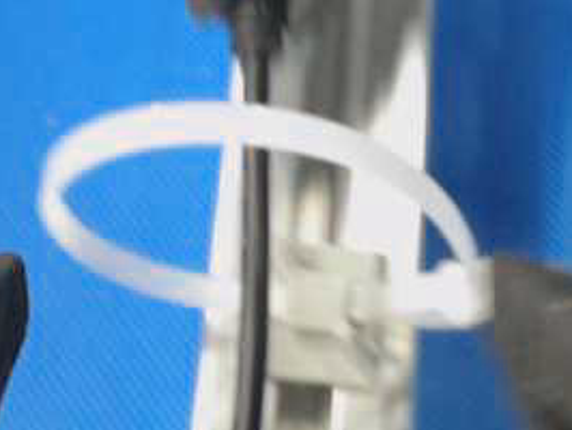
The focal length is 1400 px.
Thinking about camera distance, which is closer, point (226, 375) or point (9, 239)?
point (226, 375)

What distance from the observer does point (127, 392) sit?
212 millimetres

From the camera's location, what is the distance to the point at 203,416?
7.16 inches

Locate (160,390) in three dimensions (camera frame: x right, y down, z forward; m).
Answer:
(-0.019, 0.027, 0.212)

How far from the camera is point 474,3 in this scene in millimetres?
248

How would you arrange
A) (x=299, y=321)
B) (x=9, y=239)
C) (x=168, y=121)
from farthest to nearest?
(x=9, y=239)
(x=299, y=321)
(x=168, y=121)

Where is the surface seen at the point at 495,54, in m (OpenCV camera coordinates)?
(0.036, -0.028, 0.243)

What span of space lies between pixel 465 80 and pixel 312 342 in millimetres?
78

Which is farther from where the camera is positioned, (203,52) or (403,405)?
(203,52)

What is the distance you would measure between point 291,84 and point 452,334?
4.6 cm

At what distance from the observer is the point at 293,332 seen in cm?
17.9

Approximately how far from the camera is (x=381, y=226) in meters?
0.191

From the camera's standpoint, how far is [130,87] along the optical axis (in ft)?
0.781

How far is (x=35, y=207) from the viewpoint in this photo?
0.227 metres

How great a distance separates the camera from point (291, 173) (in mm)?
198

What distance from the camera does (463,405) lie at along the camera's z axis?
0.696 feet

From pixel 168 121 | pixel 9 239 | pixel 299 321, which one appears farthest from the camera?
pixel 9 239

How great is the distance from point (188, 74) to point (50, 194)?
83mm

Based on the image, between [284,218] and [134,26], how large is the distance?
2.61 inches

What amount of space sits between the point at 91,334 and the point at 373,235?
5.2cm

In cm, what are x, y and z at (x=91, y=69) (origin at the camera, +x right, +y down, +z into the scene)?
(-3.3, -2.5, 24.0)
